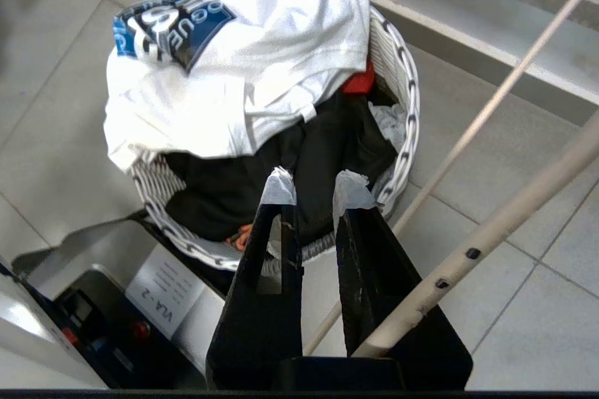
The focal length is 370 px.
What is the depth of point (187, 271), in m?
0.521
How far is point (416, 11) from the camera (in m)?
0.655
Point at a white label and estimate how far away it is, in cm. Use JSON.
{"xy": [166, 297], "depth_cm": 52.3}
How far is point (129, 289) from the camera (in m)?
0.542
